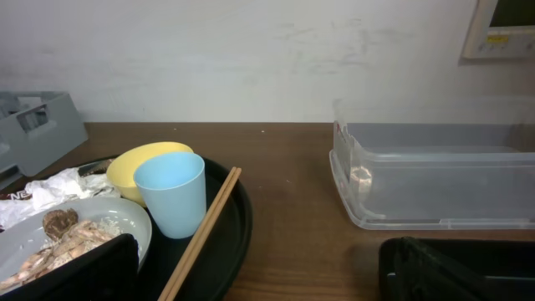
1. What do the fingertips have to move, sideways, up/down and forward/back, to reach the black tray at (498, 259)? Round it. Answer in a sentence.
It needs 9 inches right, 5 inches down and 5 inches forward.
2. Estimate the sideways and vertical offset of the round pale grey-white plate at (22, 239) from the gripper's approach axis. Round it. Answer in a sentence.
In the gripper frame, pointing the fingers straight at the round pale grey-white plate at (22, 239) calls for a shift of 11 inches left and 6 inches down.
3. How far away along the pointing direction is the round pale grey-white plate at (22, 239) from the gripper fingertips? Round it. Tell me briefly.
7 inches forward.
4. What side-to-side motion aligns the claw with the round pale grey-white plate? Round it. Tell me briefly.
Roughly 11 inches left for the round pale grey-white plate.
